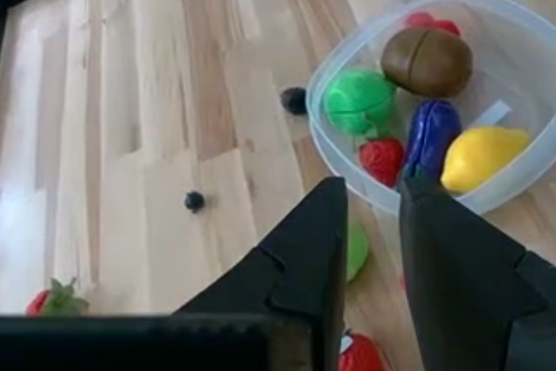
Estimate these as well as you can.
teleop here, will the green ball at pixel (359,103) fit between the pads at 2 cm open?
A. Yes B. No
B.
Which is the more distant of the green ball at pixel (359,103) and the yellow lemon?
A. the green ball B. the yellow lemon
A.
